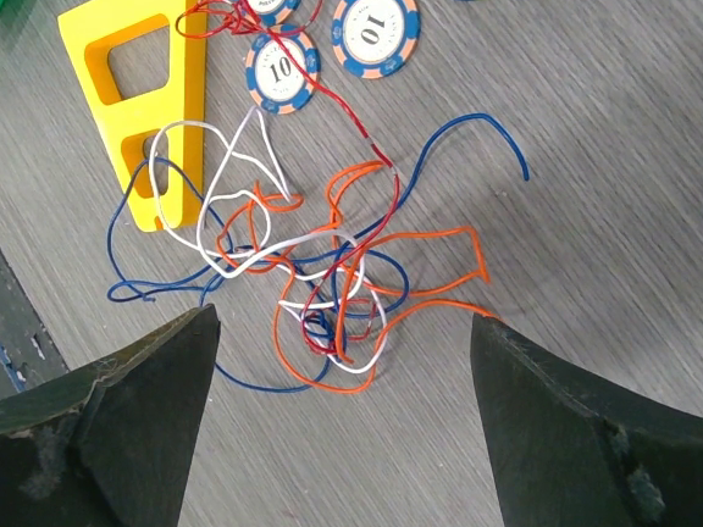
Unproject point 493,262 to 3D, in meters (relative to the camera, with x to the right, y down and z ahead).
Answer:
(0.059, 0.000, 0.220)

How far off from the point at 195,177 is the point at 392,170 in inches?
4.31

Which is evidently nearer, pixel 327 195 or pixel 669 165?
pixel 669 165

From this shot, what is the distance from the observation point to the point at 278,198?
0.258m

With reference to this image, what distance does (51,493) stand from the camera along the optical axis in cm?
6.9

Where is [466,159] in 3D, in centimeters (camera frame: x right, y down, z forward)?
(4.7, -4.3, 21.6)

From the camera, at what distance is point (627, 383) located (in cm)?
20.4

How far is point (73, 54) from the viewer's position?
0.945 ft

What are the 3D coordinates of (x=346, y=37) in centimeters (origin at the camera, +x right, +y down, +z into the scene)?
(-0.2, -9.8, 22.8)

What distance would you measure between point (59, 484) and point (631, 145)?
19.7cm

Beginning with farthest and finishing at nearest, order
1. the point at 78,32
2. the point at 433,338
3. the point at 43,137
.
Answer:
1. the point at 43,137
2. the point at 78,32
3. the point at 433,338

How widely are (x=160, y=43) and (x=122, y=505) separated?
253mm

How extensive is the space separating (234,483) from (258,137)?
0.204 meters

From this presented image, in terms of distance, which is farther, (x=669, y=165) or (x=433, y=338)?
(x=433, y=338)

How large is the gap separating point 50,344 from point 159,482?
324 millimetres

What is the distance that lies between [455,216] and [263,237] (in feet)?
0.335

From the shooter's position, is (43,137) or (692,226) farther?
(43,137)

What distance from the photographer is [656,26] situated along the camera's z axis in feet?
0.586

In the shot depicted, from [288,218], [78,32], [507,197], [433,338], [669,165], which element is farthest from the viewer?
[78,32]

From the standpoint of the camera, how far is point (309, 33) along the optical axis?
23.8 centimetres

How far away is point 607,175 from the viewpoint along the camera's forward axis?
194 millimetres

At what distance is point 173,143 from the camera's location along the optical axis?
26.7cm

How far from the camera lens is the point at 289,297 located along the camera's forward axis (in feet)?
0.891
